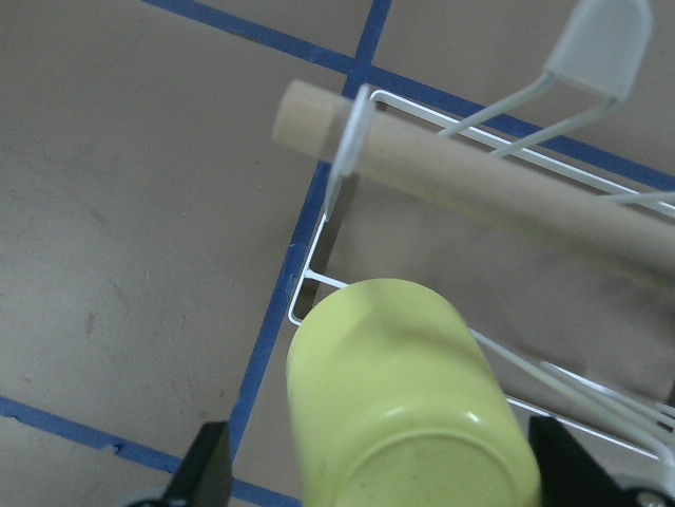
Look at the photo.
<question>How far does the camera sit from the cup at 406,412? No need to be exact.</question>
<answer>Looks like 4 inches.</answer>
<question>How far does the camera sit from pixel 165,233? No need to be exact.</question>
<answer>Looks like 11 inches.</answer>
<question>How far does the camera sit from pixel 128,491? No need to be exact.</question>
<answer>Looks like 10 inches.</answer>
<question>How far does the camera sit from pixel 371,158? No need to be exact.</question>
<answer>Looks like 4 inches.</answer>
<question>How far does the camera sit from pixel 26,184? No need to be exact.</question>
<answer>Looks like 10 inches.</answer>
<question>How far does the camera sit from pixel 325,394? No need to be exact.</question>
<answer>Looks like 5 inches.</answer>
